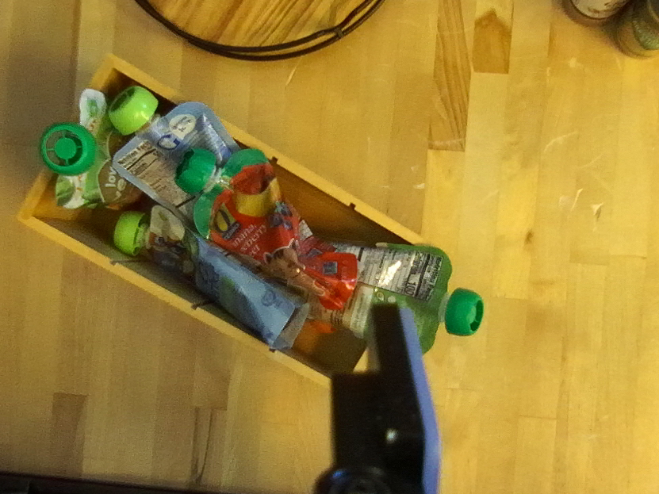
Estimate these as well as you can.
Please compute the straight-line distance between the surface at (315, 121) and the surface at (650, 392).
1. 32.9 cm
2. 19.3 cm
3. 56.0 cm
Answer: 1.
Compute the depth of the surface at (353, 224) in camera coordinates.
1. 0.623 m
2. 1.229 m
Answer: 1.
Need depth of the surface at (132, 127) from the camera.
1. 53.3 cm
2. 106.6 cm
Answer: 1.
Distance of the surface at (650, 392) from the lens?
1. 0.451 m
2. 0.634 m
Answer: 2.
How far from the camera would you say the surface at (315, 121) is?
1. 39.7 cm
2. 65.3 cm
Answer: 2.
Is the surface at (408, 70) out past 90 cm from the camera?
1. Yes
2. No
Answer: 2.
